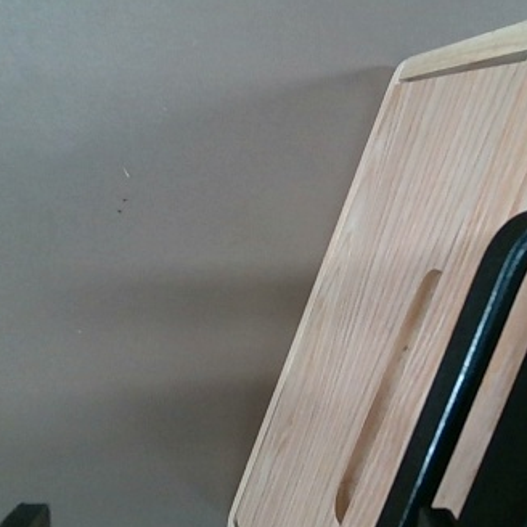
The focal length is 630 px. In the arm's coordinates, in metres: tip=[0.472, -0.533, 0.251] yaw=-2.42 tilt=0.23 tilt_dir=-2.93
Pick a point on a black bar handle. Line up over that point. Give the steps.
Black bar handle: at (453, 389)
Going straight down, the gripper lands at: (176, 263)
Error right in the picture ≈ 0.057 m
Error up in the picture ≈ 0.026 m, ignoring height (the point only appears below the landing spot because of the viewpoint)
Picture right, in the arm's axes = (cos(yaw), sin(yaw)) = (cos(-2.42), sin(-2.42)) = (-0.751, -0.661)
Picture up, in the arm's axes = (-sin(yaw), cos(yaw)) = (0.661, -0.751)
Move = error right × picture right + error up × picture up = 0.057 × (-0.751, -0.661) + 0.026 × (0.661, -0.751) = (-0.026, -0.057) m
Goal = tip + move = (0.472, -0.533) + (-0.026, -0.057) = (0.446, -0.590) m
Distance to move = √((-0.026)² + (-0.057)²) = 0.063 m
Already lined up (within 0.02 m)? 0.063 ≥ 0.02, so no
